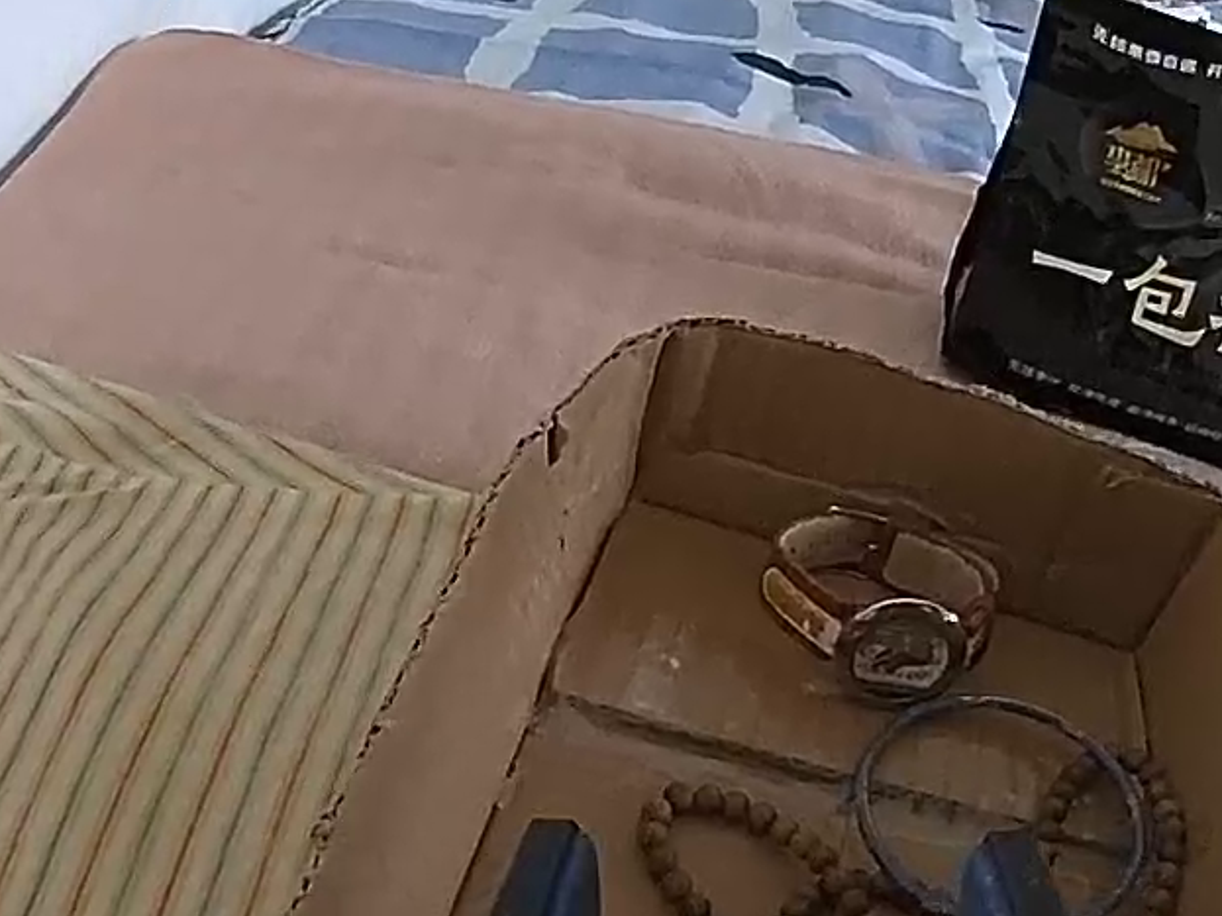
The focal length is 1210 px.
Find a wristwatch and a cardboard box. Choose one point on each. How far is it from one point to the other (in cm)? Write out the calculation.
Wristwatch: pixel (891, 603), depth ≈ 31.1 cm
Cardboard box: pixel (597, 656), depth ≈ 30.0 cm
Gap across the image ≈ 7.6 cm
Depth gap = 31.1 - 30.0 = 1.1 cm
Distance = √(gap across the image² + depth gap²) = √(7.6² + 1.1²) = 7.7 cm
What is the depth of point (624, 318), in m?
0.435
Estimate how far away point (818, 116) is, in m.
0.649
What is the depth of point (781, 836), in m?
0.274
